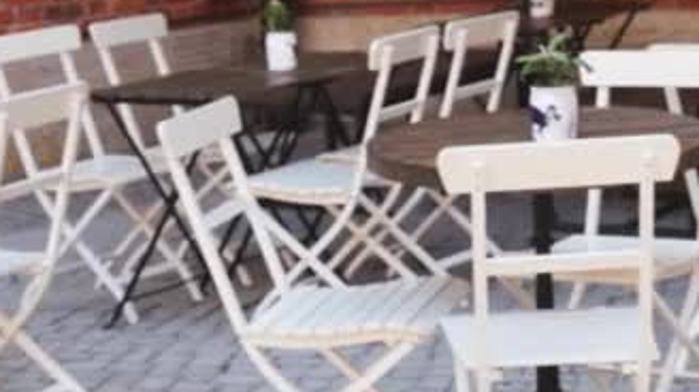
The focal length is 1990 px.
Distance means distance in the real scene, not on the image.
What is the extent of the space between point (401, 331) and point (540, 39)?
4224 millimetres

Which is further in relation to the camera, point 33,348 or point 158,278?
point 158,278

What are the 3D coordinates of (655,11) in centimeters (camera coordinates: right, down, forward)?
(163, -98, 1057)

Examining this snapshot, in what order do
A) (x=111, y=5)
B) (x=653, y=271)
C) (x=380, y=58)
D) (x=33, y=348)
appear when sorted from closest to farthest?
1. (x=653, y=271)
2. (x=33, y=348)
3. (x=380, y=58)
4. (x=111, y=5)

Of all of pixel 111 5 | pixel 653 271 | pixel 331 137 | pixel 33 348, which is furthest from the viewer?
pixel 111 5

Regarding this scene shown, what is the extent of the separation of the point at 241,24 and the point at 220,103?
6.46m

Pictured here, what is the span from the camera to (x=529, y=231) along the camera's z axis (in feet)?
27.0

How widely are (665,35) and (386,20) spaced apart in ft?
5.60

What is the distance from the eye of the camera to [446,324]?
454cm

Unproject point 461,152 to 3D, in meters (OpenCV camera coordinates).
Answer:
(0.23, -0.09, 4.06)

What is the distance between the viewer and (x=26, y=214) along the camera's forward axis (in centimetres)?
921

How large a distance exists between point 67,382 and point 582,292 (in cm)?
173

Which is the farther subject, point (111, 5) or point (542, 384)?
point (111, 5)

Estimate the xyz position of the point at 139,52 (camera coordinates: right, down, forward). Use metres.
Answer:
(-1.11, -0.76, 10.62)

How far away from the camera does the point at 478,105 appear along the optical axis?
9.64 m

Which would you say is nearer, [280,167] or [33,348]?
[33,348]

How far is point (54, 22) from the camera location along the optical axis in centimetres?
1020

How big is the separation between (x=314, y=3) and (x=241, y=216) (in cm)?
405

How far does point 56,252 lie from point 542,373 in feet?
5.07

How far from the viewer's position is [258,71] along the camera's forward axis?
7.53 meters

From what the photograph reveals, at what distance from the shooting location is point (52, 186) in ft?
20.8

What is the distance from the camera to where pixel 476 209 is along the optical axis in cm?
408

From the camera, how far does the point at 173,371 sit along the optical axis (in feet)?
20.9
